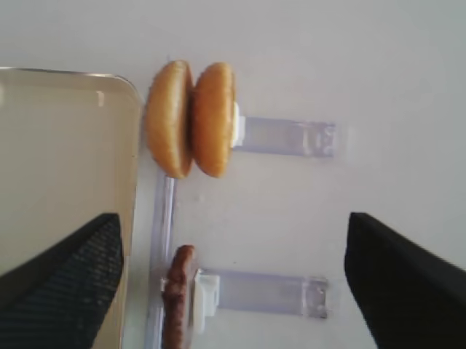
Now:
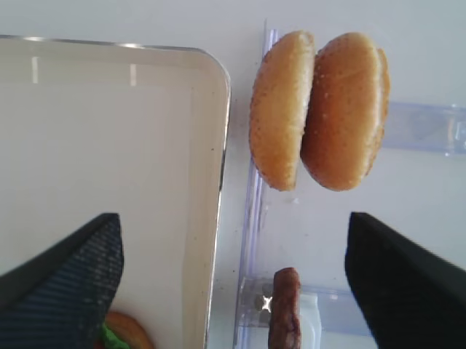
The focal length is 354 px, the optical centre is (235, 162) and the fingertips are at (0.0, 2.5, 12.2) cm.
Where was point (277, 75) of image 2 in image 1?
[158, 87]
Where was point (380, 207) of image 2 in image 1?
[264, 201]
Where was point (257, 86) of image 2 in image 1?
[148, 96]
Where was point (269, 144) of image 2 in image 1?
[154, 135]
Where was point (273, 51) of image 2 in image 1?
[159, 72]
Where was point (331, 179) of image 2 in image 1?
[207, 165]
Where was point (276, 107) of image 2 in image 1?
[157, 108]
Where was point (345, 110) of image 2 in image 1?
[208, 112]
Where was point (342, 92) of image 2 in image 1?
[205, 100]
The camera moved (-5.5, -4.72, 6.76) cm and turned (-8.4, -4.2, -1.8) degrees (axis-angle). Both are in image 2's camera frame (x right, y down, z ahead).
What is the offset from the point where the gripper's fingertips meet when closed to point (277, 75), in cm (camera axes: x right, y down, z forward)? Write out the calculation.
Same point in image 1: (158, 87)
Lens distortion: small
Without the rotation = (158, 87) rotated by (8.4, 4.2, 1.8) degrees = (185, 30)
Parallax in x = 185 - 277 = -92 px
Pixels from centre = 185 - 235 = -50 px
Depth = (focal length * move right - pixels from centre * move ahead) / parallax = (354 * (-5.5) - (-50) * 6.76) / (-92) = (-1947 - (-338)) / (-92) = -1609 / (-92) = 17.5 cm
Right of the camera = (x - centre x) * depth / focal length = (277 - 235) * 17.5 / 354 = 2.1 cm
Down from the camera = (y - centre y) * depth / focal length = (75 - 162) * 17.5 / 354 = -4.3 cm
From the fingertips = (right, down, depth) - fingertips = (2.1, -4.3, 17.5) - (0.0, 2.5, 12.2) = (2.1, -6.8, 5.3) cm
Between the fingers? no
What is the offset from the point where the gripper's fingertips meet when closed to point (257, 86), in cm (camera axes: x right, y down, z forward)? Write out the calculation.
Same point in image 1: (148, 96)
Lens distortion: small
Without the rotation = (148, 96) rotated by (8.4, 4.2, 1.8) degrees = (175, 39)
Parallax in x = 175 - 257 = -82 px
Pixels from centre = 175 - 235 = -60 px
Depth = (focal length * move right - pixels from centre * move ahead) / parallax = (354 * (-5.5) - (-60) * 6.76) / (-82) = (-1947 - (-405.6)) / (-82) = -1541.4 / (-82) = 18.8 cm
Right of the camera = (x - centre x) * depth / focal length = (257 - 235) * 18.8 / 354 = 1.2 cm
Down from the camera = (y - centre y) * depth / focal length = (86 - 162) * 18.8 / 354 = -4.0 cm
From the fingertips = (right, down, depth) - fingertips = (1.2, -4.0, 18.8) - (0.0, 2.5, 12.2) = (1.2, -6.5, 6.6) cm
Between the fingers? no
